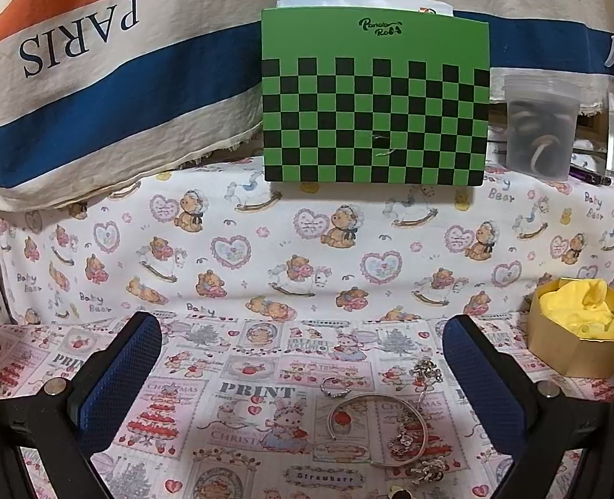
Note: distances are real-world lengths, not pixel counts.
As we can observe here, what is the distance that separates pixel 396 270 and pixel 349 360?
8.9cm

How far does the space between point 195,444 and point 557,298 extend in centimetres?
34.6

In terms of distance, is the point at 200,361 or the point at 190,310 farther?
the point at 190,310

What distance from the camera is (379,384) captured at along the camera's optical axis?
0.236 m

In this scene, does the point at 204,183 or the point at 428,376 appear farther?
the point at 204,183

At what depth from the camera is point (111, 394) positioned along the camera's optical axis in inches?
2.81

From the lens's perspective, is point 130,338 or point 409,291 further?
point 409,291

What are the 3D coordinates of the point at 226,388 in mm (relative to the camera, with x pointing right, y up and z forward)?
(-58, -103, 225)

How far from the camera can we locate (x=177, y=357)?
0.848ft

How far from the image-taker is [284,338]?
289mm

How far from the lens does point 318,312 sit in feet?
1.043

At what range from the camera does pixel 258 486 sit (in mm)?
151

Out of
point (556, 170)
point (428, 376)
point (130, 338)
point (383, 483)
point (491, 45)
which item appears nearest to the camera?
point (130, 338)

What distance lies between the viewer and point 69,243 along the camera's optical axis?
0.296 metres

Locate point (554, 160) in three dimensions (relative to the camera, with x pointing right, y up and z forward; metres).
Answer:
(0.255, 0.084, 0.264)

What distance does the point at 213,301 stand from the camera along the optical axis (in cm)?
31.6

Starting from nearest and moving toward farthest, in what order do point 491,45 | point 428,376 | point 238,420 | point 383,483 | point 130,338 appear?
point 130,338
point 383,483
point 238,420
point 428,376
point 491,45

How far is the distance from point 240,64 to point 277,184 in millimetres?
119

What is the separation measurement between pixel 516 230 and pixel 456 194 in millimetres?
79

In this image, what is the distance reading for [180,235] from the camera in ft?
0.947

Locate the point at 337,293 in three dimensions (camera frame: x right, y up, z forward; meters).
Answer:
(0.028, -0.041, 0.304)

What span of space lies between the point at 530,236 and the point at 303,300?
0.763ft

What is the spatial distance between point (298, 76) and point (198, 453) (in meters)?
0.258
